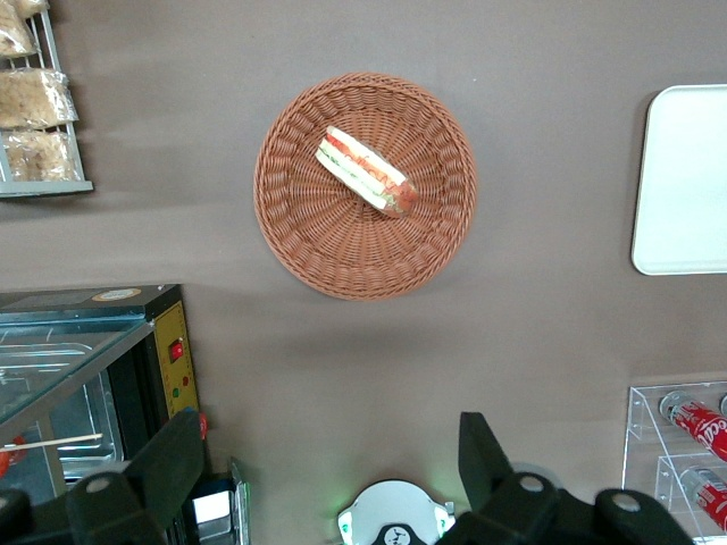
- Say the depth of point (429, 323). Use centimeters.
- 67.7 cm
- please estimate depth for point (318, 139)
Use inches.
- 23.6 in
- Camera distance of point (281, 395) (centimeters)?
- 70.3 cm
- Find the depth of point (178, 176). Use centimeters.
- 62.2 cm
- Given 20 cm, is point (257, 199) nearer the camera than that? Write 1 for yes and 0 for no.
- 0
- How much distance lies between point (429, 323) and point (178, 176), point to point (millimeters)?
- 424 mm
